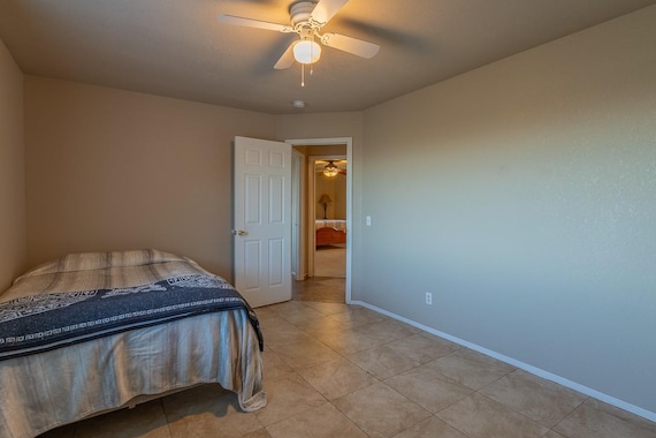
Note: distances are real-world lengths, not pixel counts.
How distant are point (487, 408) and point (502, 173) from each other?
1.71 meters

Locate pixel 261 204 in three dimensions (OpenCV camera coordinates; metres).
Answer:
(-0.81, -0.18, 4.00)

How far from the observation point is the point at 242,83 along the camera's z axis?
3.11m

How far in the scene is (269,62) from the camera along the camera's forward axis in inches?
104

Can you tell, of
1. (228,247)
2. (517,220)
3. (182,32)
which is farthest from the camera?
(228,247)

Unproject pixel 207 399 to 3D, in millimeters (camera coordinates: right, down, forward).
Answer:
(-795, 1186, 2174)

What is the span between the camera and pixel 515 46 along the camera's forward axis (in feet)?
7.93

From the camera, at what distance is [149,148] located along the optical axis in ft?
11.3

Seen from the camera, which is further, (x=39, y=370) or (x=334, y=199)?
(x=334, y=199)

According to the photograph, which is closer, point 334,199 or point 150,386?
point 150,386

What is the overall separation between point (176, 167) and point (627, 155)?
3841 mm

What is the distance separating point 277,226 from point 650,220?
335 cm

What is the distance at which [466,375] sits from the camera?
2474mm

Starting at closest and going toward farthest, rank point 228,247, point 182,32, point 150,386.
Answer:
point 150,386
point 182,32
point 228,247

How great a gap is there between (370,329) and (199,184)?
2454 mm

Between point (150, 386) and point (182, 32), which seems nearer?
point (150, 386)

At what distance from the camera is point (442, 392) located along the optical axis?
7.35 ft

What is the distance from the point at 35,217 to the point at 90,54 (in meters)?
1.56

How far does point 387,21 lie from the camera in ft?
6.77

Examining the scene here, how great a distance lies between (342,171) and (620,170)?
29.1 feet

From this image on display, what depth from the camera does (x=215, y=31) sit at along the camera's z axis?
2171 millimetres

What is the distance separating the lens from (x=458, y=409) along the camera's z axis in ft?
6.75

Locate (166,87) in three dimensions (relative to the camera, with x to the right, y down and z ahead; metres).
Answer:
(-1.59, -1.30, 3.20)
